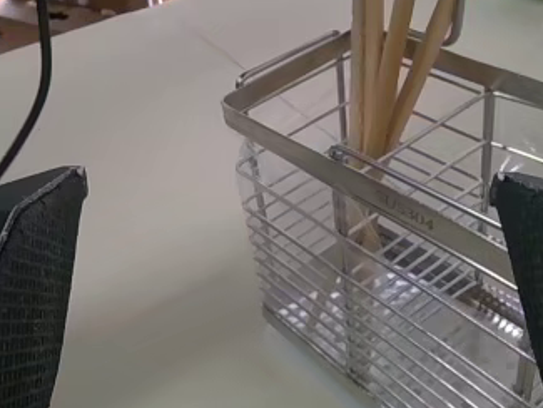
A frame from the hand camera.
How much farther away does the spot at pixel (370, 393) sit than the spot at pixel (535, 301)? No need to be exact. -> 222 millimetres
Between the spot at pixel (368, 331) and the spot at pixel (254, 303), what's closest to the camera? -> the spot at pixel (368, 331)
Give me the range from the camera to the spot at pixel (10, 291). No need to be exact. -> 68 millimetres
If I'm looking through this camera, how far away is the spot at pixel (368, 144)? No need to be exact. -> 297 millimetres
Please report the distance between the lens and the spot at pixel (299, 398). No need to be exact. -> 324 millimetres
